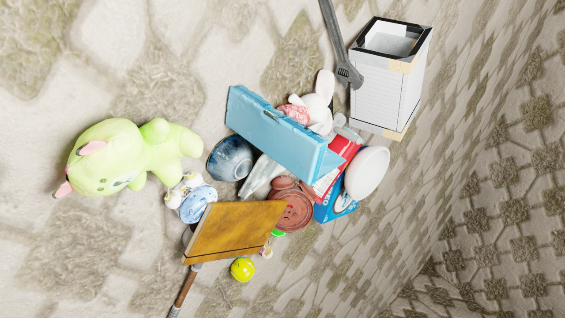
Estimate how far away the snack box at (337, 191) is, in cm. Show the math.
Opposite edges: (344, 172), (321, 224)
Physical span parallel to the image plane ≈ 18.2 cm
Span in pixels = sqrt((344 - 321)^2 + (224 - 172)^2) = 57 px
Focal length ≈ 410 px
Depth = focal length * physical span / span in pixels = 410 * 18.2 / 57 = 130.9 cm
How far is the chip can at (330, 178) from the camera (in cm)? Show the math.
Opposite edges: (358, 135), (313, 199)
Physical span parallel to the image plane ≈ 21.7 cm
Span in pixels = sqrt((358 - 313)^2 + (199 - 135)^2) = 78 px
Depth = focal length * physical span / span in pixels = 410 * 21.7 / 78 = 114.1 cm
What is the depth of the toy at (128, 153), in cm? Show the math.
Opposite edges: (65, 165), (204, 146)
Physical span parallel to the image plane ≈ 21.4 cm
Span in pixels = sqrt((204 - 65)^2 + (165 - 146)^2) = 140 px
Depth = focal length * physical span / span in pixels = 410 * 21.4 / 140 = 62.7 cm
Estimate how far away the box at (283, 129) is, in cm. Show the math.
Opposite edges: (229, 87), (338, 166)
Physical span parallel to the image plane ≈ 25.0 cm
Span in pixels = sqrt((338 - 229)^2 + (166 - 87)^2) = 135 px
Depth = focal length * physical span / span in pixels = 410 * 25.0 / 135 = 75.9 cm
